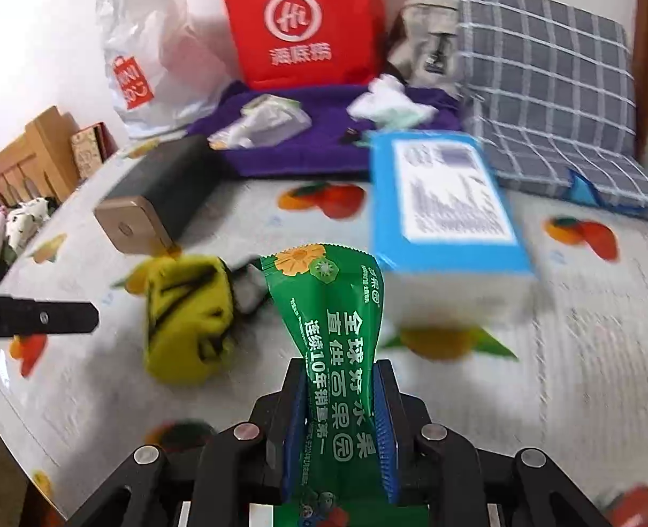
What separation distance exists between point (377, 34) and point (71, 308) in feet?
1.642

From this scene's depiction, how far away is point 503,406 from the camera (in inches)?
6.01

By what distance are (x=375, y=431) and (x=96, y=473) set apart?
0.647ft

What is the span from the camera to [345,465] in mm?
91

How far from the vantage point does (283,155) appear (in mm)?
313

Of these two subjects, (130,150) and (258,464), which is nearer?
(258,464)

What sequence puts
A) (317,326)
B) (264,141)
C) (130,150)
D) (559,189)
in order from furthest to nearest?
(130,150), (264,141), (559,189), (317,326)

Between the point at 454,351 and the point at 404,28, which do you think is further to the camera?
the point at 404,28

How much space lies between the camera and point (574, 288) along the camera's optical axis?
195mm

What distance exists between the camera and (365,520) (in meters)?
0.076

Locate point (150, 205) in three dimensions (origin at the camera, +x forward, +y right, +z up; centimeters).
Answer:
(25.1, -14.8, 5.1)

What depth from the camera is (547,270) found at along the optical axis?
0.693ft

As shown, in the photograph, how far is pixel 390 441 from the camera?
0.074m

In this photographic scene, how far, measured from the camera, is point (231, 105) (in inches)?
18.44

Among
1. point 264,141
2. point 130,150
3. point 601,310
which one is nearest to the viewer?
point 601,310

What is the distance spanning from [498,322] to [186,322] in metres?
0.192

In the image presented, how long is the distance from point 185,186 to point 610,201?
1.403ft

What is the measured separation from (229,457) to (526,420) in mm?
163

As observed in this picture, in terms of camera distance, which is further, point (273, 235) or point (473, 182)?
point (273, 235)

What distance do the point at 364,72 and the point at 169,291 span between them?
0.408 m

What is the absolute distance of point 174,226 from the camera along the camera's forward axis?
28.4cm

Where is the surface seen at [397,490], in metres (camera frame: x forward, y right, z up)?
(0.058, 0.016, -0.049)

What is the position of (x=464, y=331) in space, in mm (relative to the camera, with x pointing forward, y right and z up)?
(190, 88, -42)
